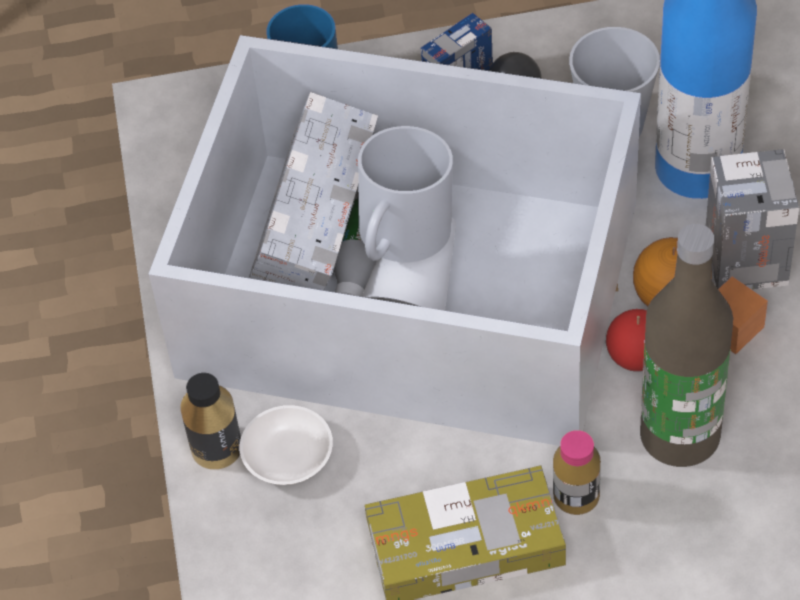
Question: Estimate the true distance between the bottle at [576, 473] and the box at [752, 218].
Answer: 1.0 ft

Question: How far off is the box at [752, 218] from whoever took this picture?
Answer: 6.9 ft

Question: Straight-line distance, point [185, 134] to point [403, 378]?
Answer: 1.4 ft

Question: Give me the difference in range between point [185, 134] and the bottle at [576, 473], the first being farther.
Answer: 1.2 ft

Question: Range to point [403, 378]?
Answer: 6.8 ft

Question: how far away is the mug at [405, 213] from point [551, 112]
Answer: 0.7 ft

